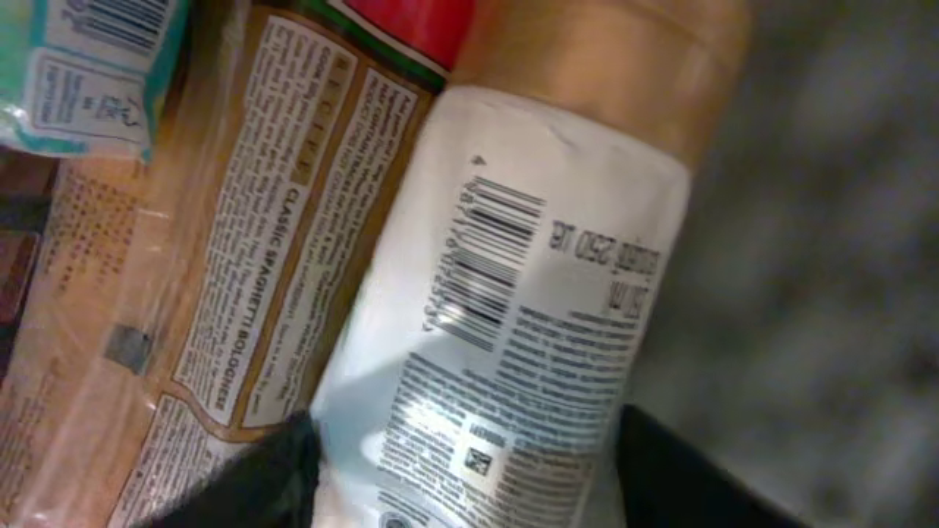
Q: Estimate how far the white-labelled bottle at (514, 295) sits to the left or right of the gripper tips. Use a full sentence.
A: I need to move sideways to line up with the white-labelled bottle at (514, 295), and the move is 0.3 inches right.
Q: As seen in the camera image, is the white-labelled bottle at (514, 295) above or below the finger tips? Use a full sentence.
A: In the camera image, the white-labelled bottle at (514, 295) is above the finger tips.
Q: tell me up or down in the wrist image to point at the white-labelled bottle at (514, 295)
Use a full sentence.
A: From the wrist cam's viewpoint, getting the tool on the white-labelled bottle at (514, 295) means going up.
